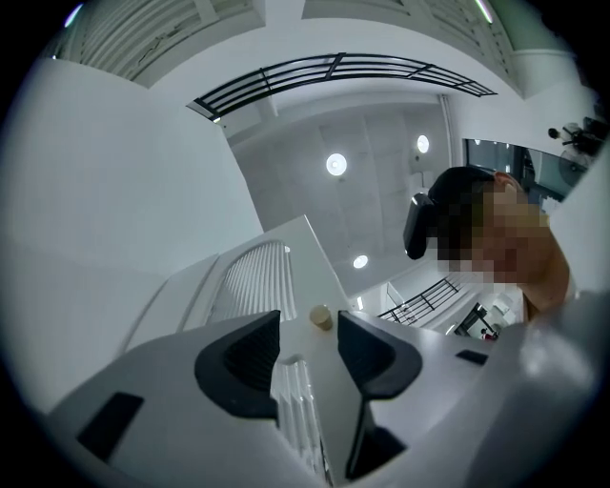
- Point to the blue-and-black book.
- I'd need a view that shows the blue-and-black book, and this one doesn't.
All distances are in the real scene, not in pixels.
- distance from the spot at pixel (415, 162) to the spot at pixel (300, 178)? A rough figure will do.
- Roughly 13 feet.
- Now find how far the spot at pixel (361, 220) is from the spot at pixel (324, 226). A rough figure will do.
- Roughly 4 feet.
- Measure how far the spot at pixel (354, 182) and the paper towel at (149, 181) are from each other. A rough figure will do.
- The camera can't see the paper towel from here.
